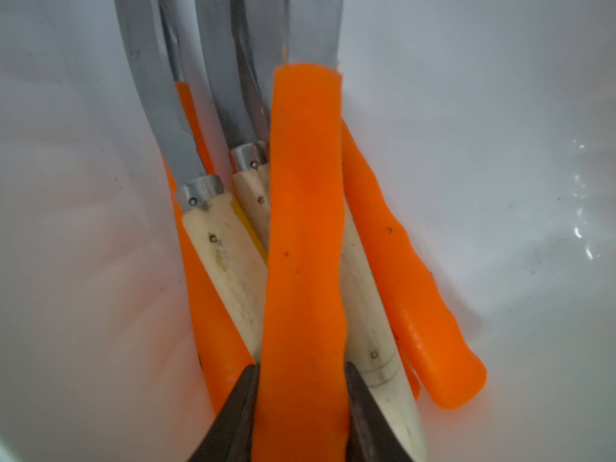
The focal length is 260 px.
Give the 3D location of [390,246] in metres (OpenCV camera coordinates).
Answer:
(0.036, 0.006, 0.115)

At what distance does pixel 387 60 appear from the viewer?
115 millimetres

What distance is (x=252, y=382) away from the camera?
82 mm

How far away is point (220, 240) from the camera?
0.273 ft

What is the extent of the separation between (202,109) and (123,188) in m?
0.044

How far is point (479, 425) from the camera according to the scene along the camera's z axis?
128 mm

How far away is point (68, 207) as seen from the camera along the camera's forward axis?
0.280 ft

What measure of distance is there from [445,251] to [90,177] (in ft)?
0.538

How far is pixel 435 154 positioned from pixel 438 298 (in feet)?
0.212

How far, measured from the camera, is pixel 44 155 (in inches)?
3.25

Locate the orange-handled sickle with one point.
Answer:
[305,201]

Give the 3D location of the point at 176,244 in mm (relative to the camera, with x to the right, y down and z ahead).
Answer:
(-59, 6, 115)

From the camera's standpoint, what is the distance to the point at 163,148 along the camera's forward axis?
0.087 m

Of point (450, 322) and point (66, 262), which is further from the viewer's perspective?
point (450, 322)

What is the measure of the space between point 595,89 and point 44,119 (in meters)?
0.224

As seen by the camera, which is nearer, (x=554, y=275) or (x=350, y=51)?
(x=350, y=51)

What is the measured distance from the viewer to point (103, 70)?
95 millimetres

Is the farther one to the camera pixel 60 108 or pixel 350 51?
pixel 350 51
